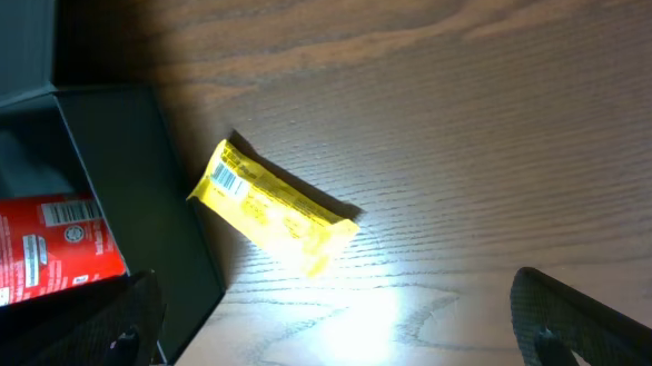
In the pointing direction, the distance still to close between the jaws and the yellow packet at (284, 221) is 146 millimeters.
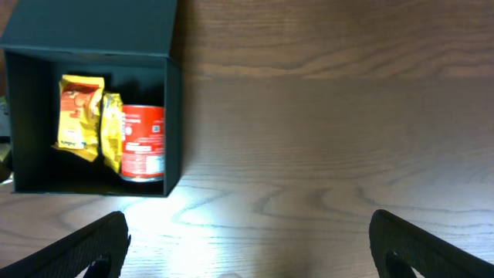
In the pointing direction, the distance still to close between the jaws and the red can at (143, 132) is 231 millimeters.
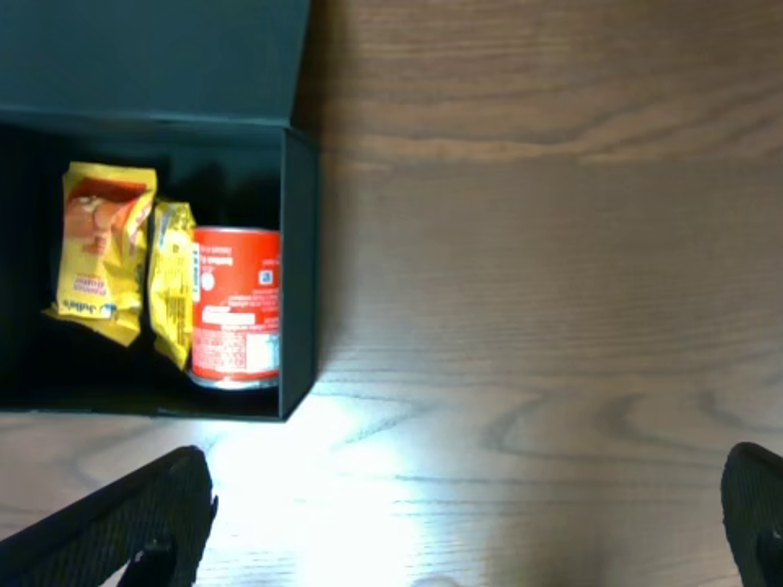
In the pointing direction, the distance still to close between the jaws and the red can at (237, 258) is 235 millimeters.
